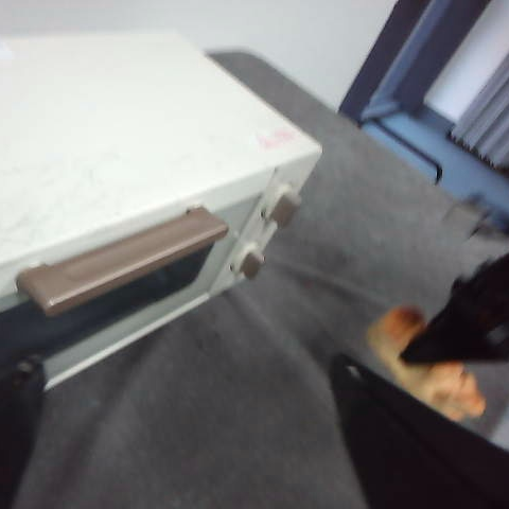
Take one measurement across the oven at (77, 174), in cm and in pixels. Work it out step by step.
Real size ≈ 28.3 cm
Endpoints: (70, 35), (87, 367)
Size in pixels = √((87 - 70)² + (367 - 35)²) = 332 px
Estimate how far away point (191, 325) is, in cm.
50.4
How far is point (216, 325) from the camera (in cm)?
51.5
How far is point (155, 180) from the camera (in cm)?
30.3
